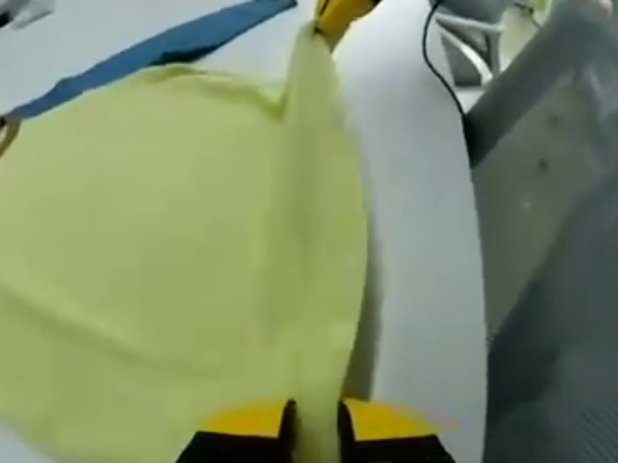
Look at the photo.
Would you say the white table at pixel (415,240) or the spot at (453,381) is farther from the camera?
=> white table at pixel (415,240)
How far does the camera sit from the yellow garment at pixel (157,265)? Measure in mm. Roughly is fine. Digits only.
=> 198
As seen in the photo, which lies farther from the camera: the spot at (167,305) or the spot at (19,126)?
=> spot at (19,126)
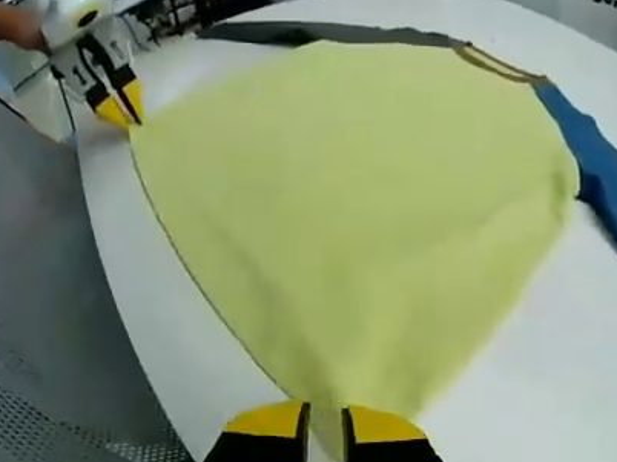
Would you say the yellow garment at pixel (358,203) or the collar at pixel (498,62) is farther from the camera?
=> collar
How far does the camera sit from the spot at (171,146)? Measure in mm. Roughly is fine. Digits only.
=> 269
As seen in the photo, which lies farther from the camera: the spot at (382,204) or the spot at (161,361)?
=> spot at (382,204)
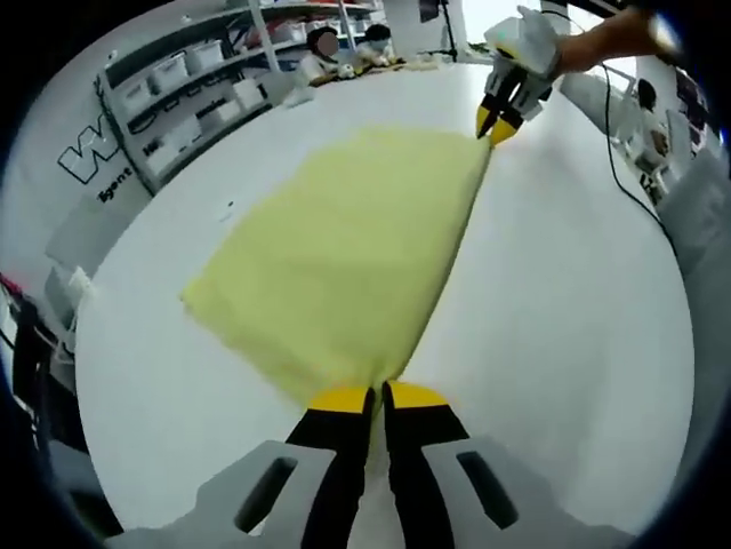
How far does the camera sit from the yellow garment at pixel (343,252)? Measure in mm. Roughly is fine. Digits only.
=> 180
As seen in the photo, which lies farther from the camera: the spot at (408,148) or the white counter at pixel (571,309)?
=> spot at (408,148)
